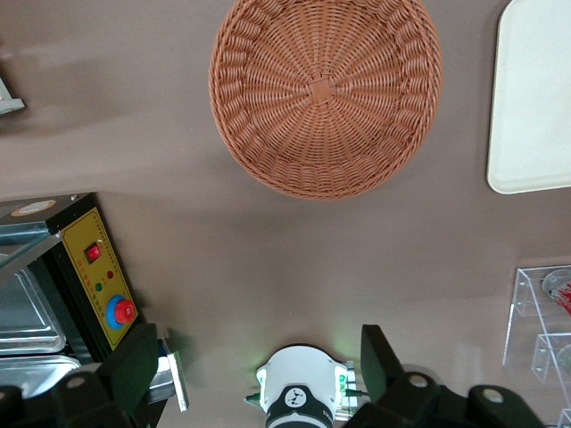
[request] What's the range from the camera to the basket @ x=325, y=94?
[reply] 476mm.
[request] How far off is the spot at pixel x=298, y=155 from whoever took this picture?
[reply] 516mm.
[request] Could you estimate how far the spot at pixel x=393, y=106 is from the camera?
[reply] 477mm.
